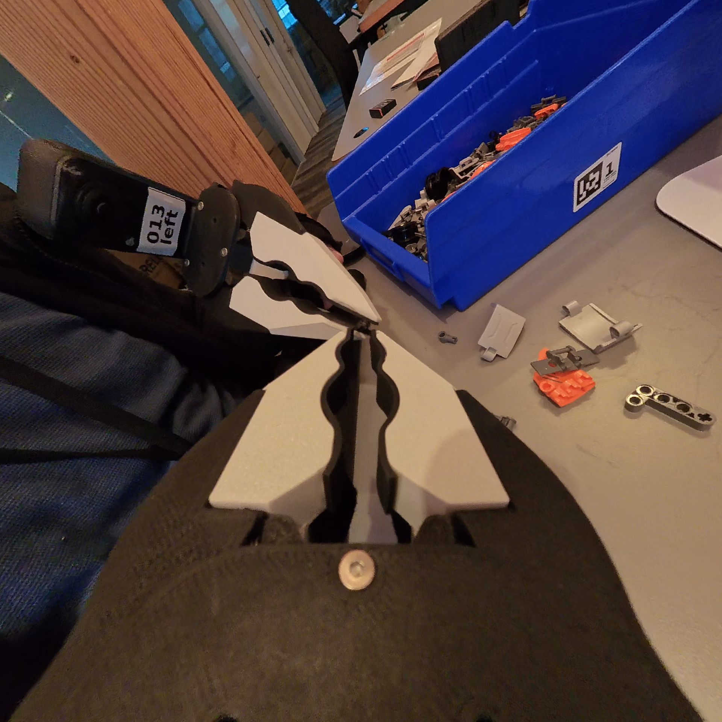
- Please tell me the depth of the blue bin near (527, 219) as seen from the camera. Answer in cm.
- 22.5 centimeters
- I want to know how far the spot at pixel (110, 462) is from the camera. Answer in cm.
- 23.0 centimeters
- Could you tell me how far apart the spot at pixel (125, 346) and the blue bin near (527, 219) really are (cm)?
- 35.2 centimeters
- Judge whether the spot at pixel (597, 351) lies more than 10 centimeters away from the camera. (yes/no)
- yes
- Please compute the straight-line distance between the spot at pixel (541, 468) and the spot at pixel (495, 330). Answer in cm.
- 16.5 centimeters
